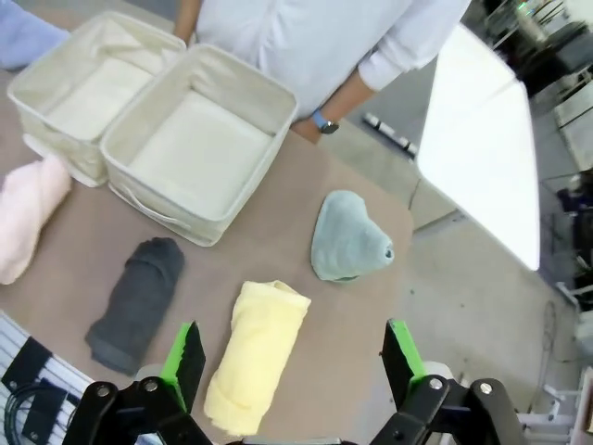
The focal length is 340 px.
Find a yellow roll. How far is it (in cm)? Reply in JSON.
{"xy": [255, 352], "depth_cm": 45.5}
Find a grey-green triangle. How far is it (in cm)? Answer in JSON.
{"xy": [347, 239], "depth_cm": 51.5}
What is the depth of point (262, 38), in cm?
54.7
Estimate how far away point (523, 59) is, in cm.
335.3
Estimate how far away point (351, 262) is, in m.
0.50
